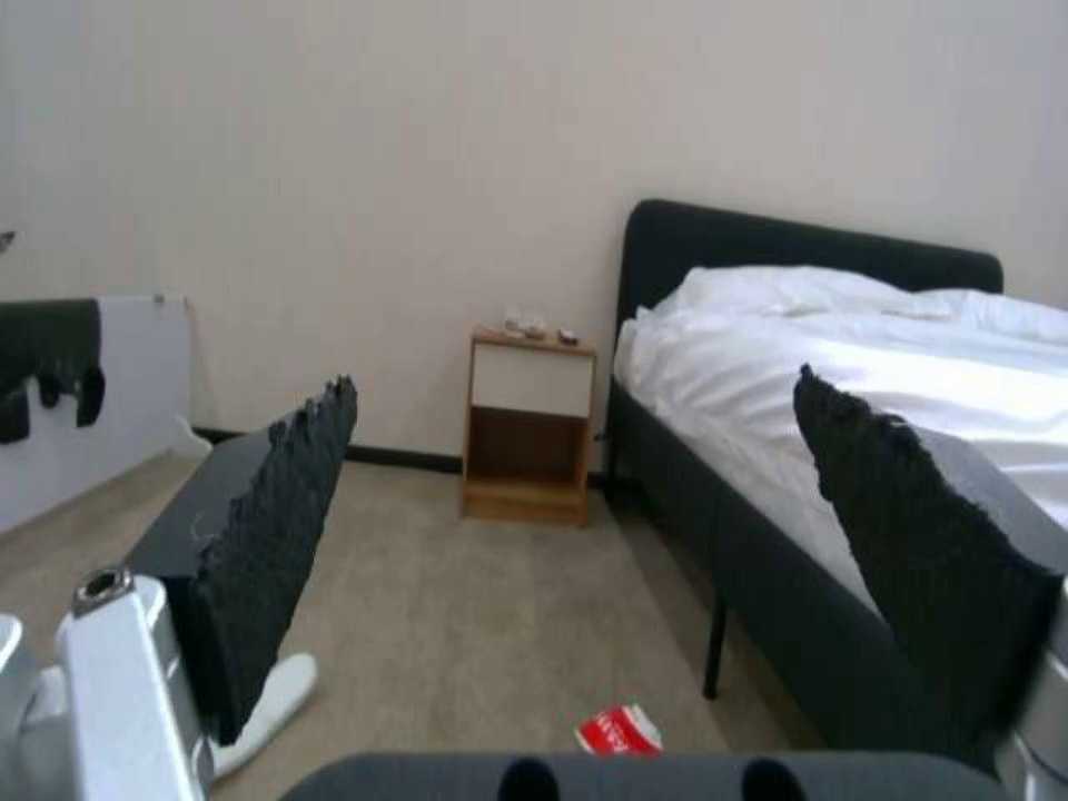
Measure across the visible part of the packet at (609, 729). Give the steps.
True size ≈ 14.5 cm
Endpoints: (576, 729), (658, 729)
Size in the image = 658 − 576 = 82 px
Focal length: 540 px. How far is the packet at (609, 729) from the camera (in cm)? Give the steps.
Depth = focal length × true size / size in the image = 540 × 14.5 / 82 = 95.5 cm
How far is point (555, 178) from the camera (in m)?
1.92
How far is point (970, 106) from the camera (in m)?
2.00
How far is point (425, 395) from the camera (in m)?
2.00
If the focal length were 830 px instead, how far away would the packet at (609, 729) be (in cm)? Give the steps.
Depth = focal length × true size / size in the image = 830 × 14.5 / 82 = 146.8 cm
